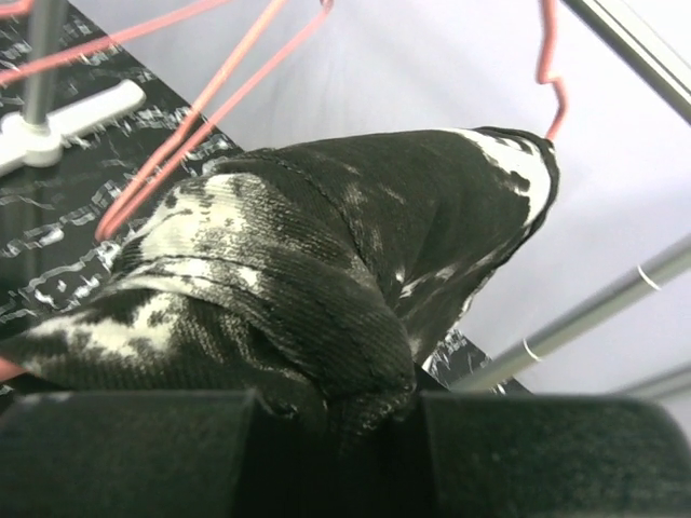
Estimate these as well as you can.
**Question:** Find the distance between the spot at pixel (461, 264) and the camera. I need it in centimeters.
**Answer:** Looks like 16.5 centimeters.

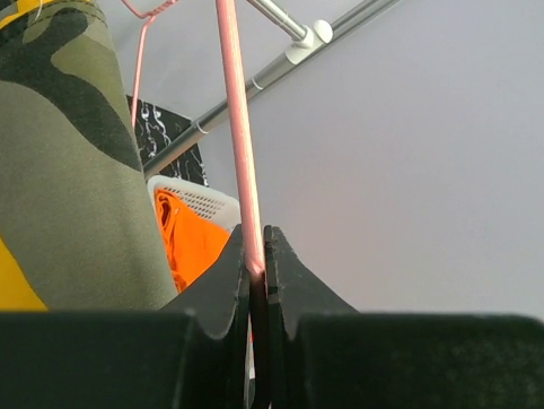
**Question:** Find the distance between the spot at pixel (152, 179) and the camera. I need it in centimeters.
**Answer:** Looks like 74.6 centimeters.

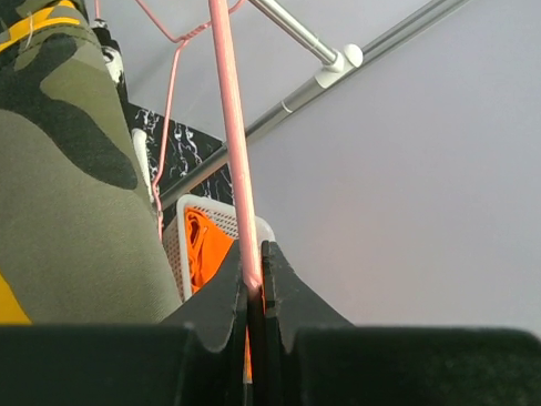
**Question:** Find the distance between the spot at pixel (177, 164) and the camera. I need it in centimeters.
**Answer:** Looks like 95.4 centimeters.

